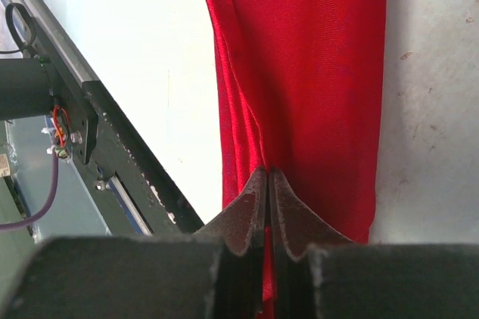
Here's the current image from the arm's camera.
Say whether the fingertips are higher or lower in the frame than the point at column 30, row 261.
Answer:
higher
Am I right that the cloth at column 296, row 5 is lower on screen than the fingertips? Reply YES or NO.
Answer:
NO
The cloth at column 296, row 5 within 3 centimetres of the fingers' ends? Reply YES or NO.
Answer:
NO
